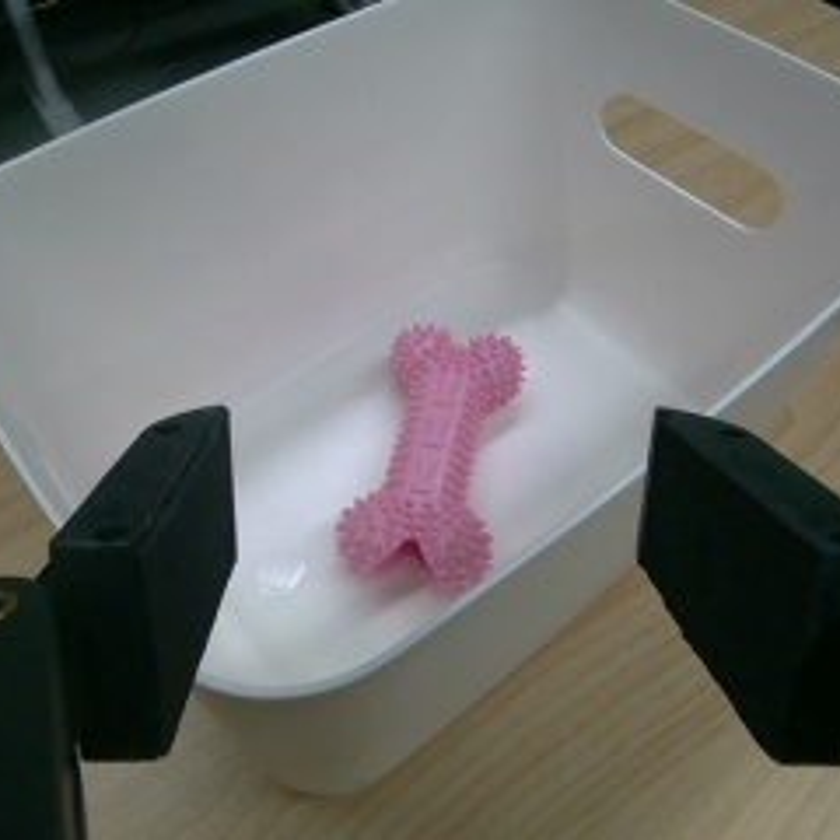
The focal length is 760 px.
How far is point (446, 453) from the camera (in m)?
0.29
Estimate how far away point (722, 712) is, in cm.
27.2
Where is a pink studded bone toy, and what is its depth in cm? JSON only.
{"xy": [432, 460], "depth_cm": 29.1}
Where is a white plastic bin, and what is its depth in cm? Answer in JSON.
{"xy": [155, 211], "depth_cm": 25.8}
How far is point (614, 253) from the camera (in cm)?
34.0
